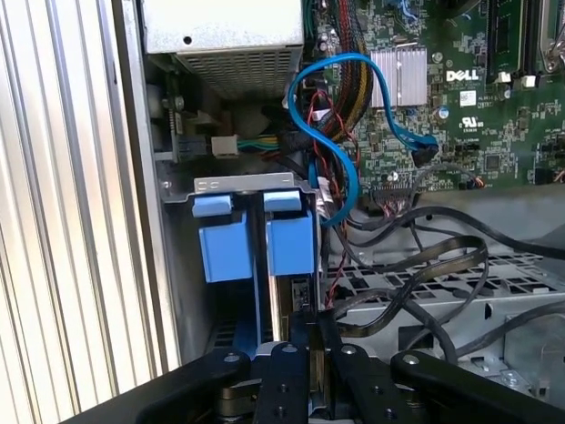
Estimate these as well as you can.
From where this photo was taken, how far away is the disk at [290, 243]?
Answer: roughly 165 millimetres
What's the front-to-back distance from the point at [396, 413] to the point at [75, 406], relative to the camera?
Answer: roughly 263 millimetres
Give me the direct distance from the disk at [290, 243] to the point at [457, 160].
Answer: roughly 206 millimetres
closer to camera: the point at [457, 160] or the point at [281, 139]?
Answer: the point at [281, 139]
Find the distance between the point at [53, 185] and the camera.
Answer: roughly 309 millimetres
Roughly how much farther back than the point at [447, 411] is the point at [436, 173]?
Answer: roughly 214 millimetres
